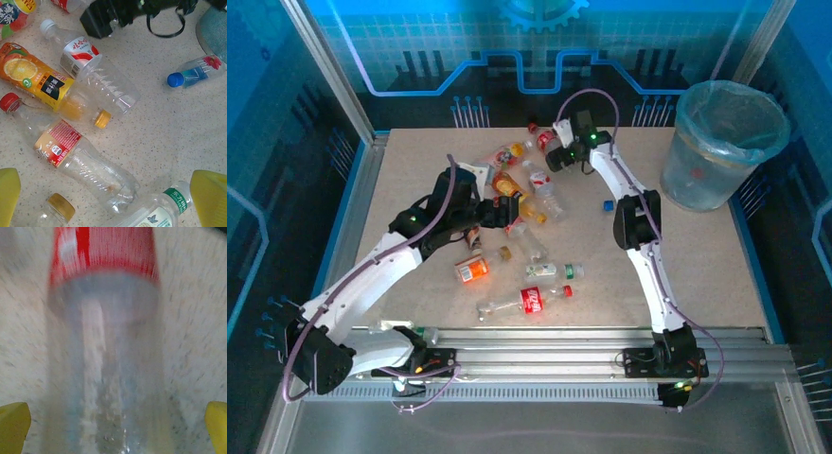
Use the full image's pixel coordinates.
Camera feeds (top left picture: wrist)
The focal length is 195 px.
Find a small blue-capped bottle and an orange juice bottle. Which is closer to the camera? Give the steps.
Small blue-capped bottle: pixel (191, 74), depth ≈ 42.1 cm
Orange juice bottle: pixel (41, 83), depth ≈ 29.7 cm
Depths: 29.7 < 42.1
Answer: orange juice bottle
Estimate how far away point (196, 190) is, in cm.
8.7
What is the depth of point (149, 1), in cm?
30.3
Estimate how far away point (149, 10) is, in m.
0.315
